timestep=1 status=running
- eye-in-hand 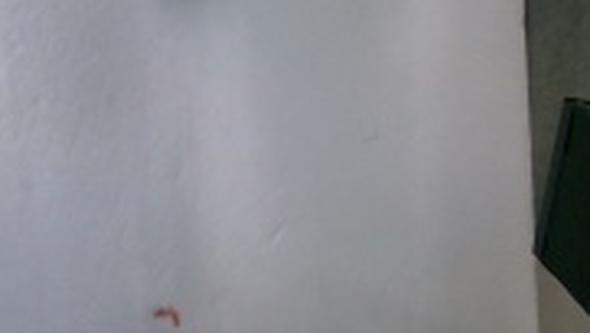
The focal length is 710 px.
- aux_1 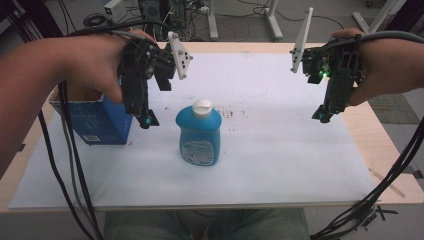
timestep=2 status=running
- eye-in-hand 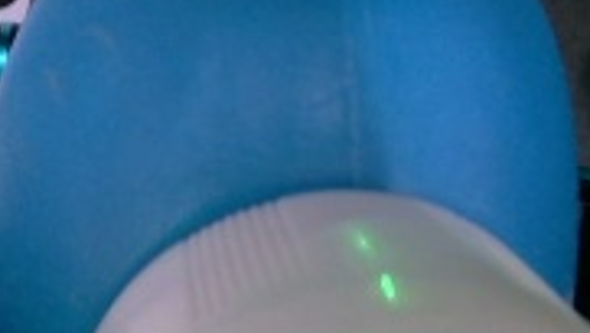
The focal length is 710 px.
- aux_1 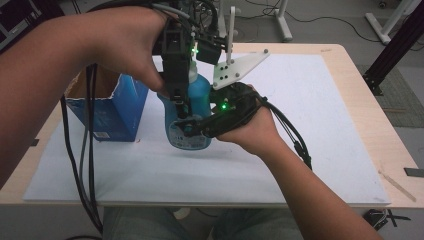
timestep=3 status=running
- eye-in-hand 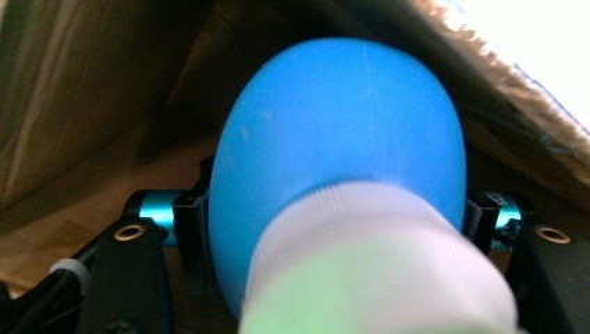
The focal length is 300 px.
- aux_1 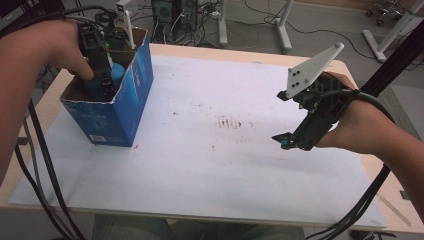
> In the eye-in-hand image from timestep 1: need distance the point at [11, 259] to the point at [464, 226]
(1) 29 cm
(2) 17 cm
(2) 17 cm
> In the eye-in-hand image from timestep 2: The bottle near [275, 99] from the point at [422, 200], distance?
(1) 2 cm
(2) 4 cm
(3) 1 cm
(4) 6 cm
(1) 2 cm
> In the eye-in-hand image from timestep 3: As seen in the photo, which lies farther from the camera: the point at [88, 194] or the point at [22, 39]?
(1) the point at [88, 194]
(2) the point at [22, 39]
(1) the point at [88, 194]
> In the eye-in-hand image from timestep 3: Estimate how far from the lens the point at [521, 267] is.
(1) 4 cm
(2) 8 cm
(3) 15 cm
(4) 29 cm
(2) 8 cm
